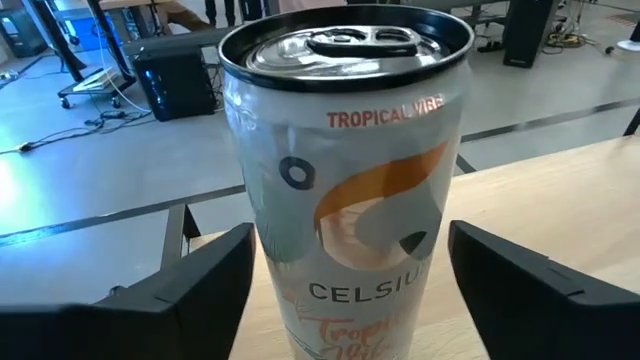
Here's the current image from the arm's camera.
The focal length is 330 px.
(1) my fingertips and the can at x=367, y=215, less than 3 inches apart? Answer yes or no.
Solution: yes
